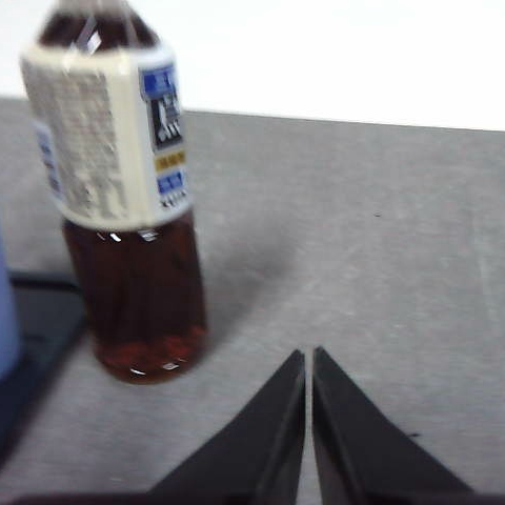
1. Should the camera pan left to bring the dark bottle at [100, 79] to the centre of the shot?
Yes.
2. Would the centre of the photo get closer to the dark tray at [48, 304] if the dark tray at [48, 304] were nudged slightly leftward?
No.
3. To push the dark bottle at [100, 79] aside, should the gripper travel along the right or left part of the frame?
Left.
